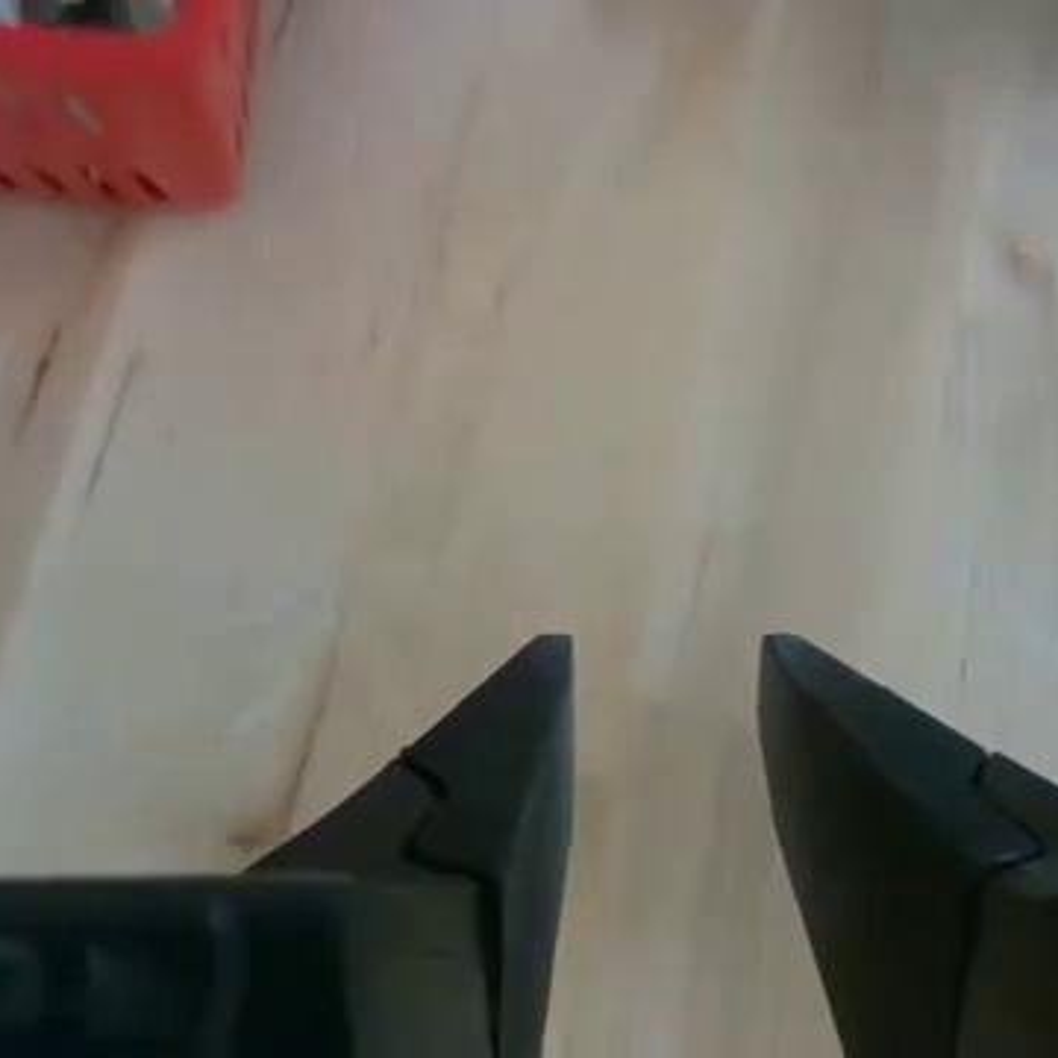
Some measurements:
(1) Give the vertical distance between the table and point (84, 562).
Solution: 0.0 centimetres
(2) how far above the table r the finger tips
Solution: 3.6 centimetres
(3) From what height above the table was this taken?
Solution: 14.5 centimetres
